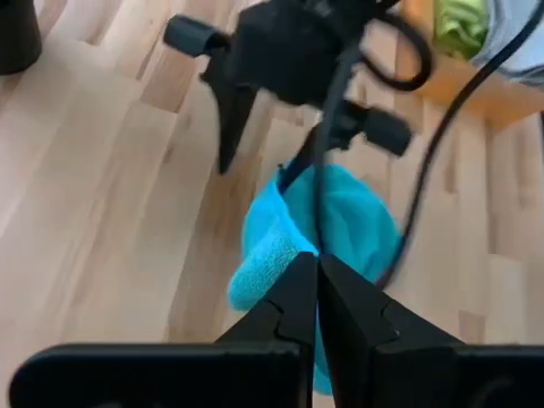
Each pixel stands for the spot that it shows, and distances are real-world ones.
**The spot at x=101, y=37 is how far from the spot at x=281, y=154? A rough figure will do. Use a full sentence.**
The straight-line distance between the spot at x=281, y=154 and the spot at x=101, y=37 is 211 mm.

**The spot at x=133, y=78 or the spot at x=407, y=144: which one is farther away from the camera? Use a full sentence.**
Comparing how far the spot at x=133, y=78 and the spot at x=407, y=144 are from the camera, the farther is the spot at x=133, y=78.

**Determine the distance from the spot at x=105, y=241 to the spot at x=130, y=331. A rough figure will do. Use a full sentence.**
The segment joining the spot at x=105, y=241 and the spot at x=130, y=331 has a length of 74 mm.

**Check whether the spot at x=49, y=20 lies at a greater depth than the spot at x=105, y=241. Write 1 for yes and 0 for no.**
1

